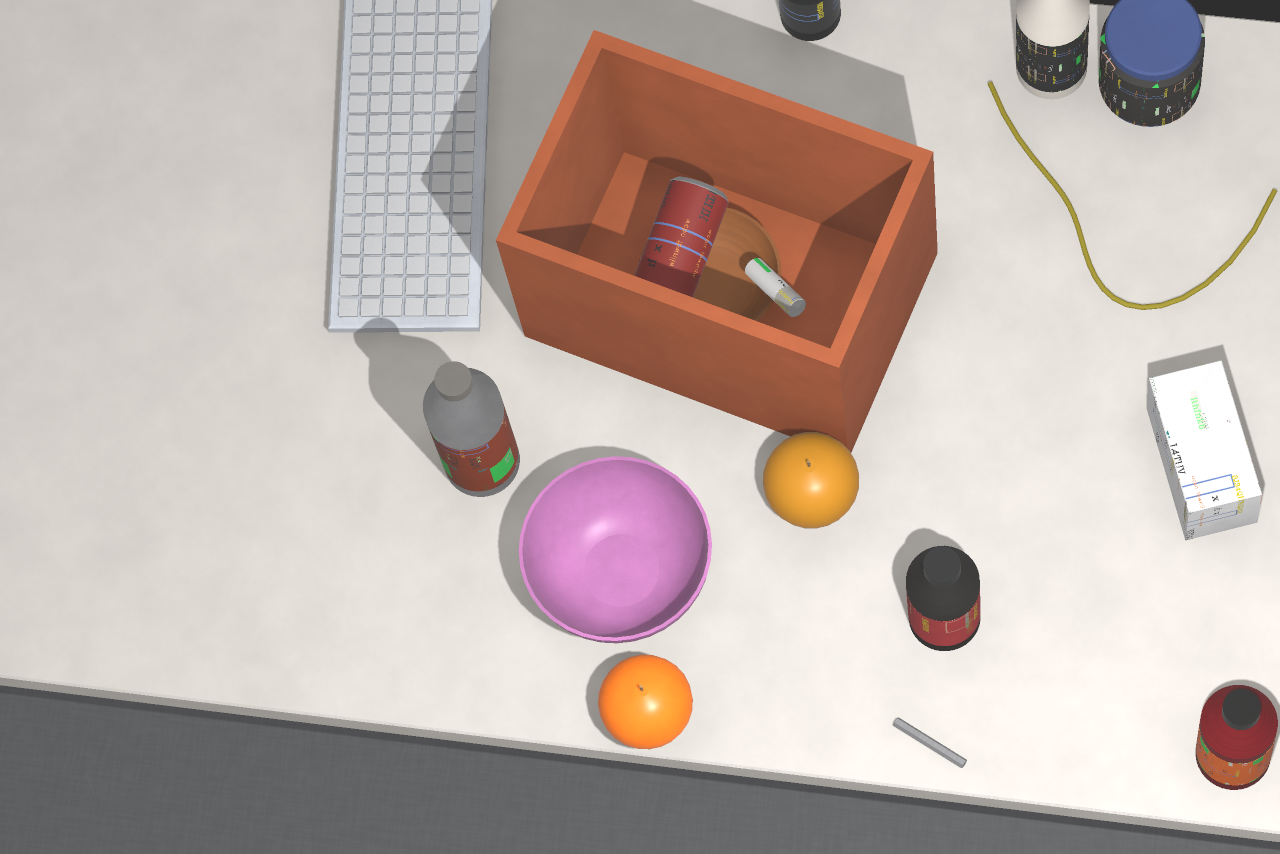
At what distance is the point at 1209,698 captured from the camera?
11.222ft

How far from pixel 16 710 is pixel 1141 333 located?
4.117ft

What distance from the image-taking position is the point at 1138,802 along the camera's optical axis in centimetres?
349.7

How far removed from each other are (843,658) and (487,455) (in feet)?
1.114

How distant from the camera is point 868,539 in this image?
3590mm

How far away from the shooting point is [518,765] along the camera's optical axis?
417.6 centimetres

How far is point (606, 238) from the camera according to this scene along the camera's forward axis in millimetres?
3697

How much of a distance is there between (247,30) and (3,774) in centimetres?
85.6

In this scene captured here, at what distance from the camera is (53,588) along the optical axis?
143.10 inches

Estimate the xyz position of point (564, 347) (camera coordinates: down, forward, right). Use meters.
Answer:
(-0.068, 3.659, -0.064)

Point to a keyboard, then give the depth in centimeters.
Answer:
[411, 166], 372.0 centimeters

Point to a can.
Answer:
(682,235)

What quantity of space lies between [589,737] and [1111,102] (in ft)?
2.323

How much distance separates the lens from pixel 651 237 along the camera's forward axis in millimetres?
3606

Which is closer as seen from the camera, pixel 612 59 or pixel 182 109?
pixel 612 59

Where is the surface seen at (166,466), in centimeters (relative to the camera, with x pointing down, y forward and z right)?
(3.4, 366.3, -40.4)

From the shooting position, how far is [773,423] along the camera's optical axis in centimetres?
361.3
